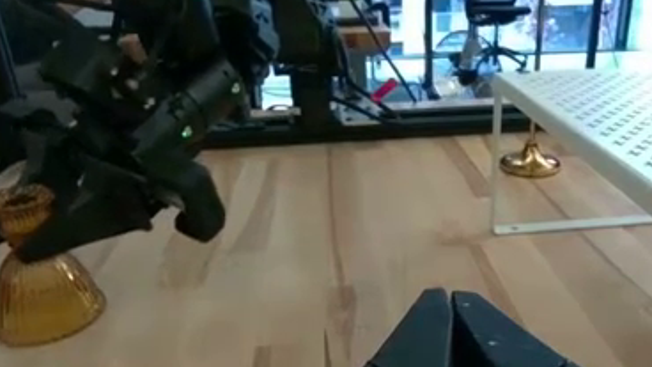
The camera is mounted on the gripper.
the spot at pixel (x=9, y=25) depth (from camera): 28.4 in.
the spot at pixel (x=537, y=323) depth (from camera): 14.3 in.
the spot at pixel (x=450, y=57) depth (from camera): 167.8 in.
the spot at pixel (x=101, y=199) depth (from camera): 15.3 in.
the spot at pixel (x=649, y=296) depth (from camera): 14.9 in.
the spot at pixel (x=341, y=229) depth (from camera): 20.4 in.
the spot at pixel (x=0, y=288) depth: 15.9 in.
